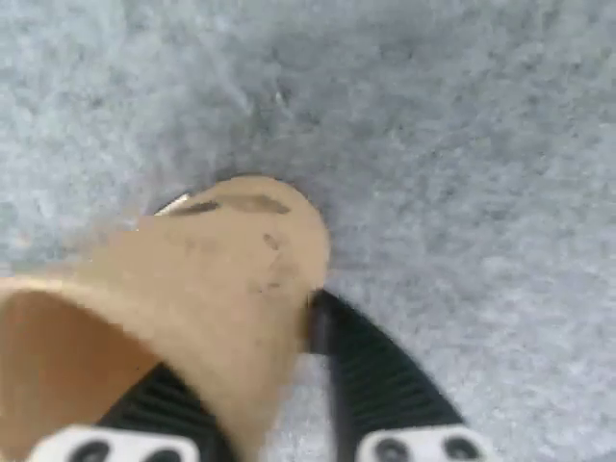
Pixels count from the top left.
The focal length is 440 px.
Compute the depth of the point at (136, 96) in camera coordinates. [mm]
141
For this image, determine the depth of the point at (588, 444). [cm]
20.9
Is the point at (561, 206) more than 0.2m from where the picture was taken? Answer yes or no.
No.
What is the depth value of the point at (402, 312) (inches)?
7.0
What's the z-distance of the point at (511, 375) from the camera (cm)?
19.1
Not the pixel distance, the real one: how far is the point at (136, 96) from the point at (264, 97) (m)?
0.041
